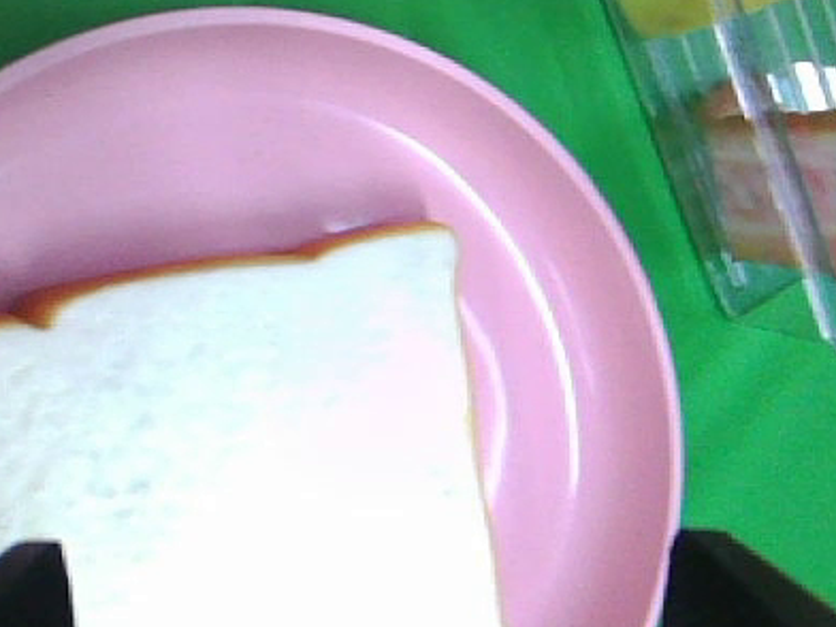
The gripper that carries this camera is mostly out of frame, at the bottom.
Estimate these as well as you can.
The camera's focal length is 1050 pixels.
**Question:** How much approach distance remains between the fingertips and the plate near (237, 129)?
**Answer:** About 13.7 cm

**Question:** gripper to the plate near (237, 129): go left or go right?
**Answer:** Left

